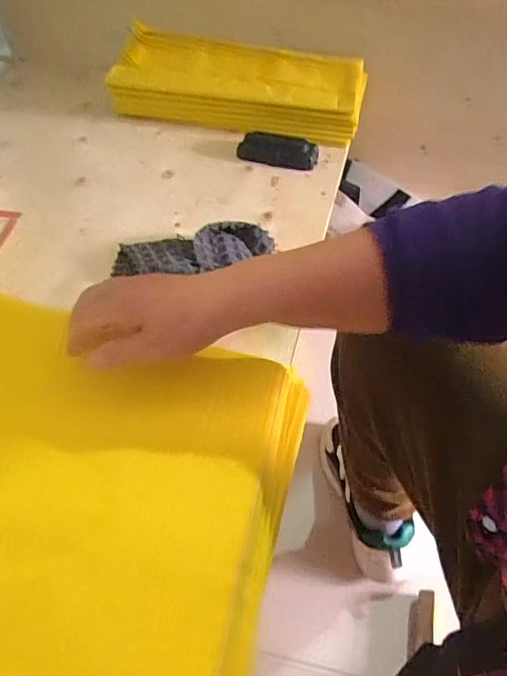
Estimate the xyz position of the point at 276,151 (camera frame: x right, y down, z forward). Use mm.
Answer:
(33, -259, 658)

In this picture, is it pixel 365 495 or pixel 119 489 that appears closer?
pixel 119 489

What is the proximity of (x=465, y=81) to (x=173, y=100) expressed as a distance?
0.474 meters

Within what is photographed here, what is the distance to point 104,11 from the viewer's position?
876 mm

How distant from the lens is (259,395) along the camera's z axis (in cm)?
36.6

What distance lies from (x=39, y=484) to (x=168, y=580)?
10.7 cm

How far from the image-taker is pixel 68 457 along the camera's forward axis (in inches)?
13.24

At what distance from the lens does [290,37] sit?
0.845m

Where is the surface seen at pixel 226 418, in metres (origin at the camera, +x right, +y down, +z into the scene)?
(-0.019, 0.059, 0.351)

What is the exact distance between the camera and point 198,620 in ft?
0.902

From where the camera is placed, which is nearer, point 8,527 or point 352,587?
point 8,527

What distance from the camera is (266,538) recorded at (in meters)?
0.321

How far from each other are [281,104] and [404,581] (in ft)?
2.340

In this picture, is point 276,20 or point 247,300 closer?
point 247,300

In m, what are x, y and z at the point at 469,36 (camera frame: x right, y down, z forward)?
(0.327, -0.457, 0.701)

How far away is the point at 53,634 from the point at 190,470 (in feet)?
0.381

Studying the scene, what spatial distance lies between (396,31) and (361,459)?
62.0 cm

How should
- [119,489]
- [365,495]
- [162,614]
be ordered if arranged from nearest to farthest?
[162,614] → [119,489] → [365,495]

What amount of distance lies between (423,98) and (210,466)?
28.59 inches

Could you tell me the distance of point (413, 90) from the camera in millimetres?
763

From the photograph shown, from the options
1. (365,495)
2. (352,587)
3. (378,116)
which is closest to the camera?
(365,495)

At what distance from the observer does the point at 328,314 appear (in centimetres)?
33.0

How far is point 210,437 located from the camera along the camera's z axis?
34.4 cm
